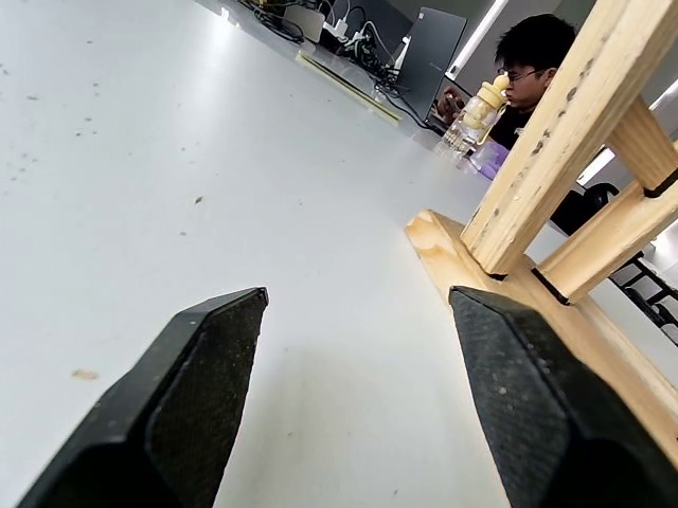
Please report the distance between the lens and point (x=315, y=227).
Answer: Around 17.1 centimeters.
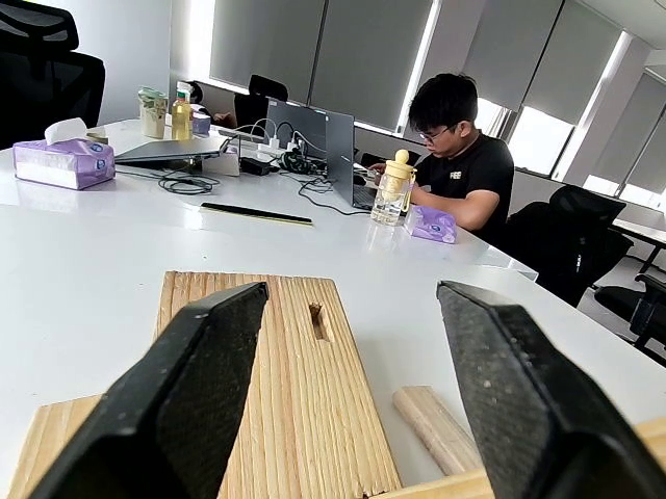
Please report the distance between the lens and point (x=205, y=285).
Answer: Around 22.6 centimeters.
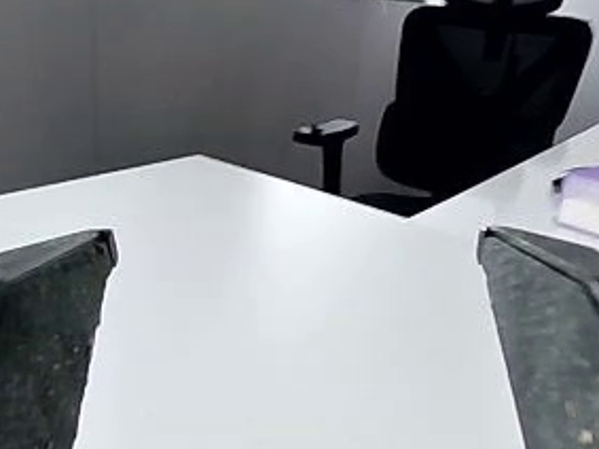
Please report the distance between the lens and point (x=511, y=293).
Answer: Around 9.0 centimeters.
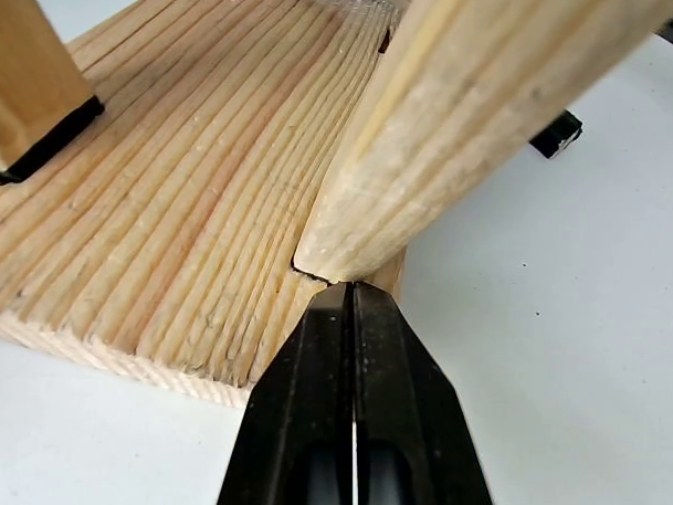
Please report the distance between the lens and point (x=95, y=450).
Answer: Around 9.3 centimeters.
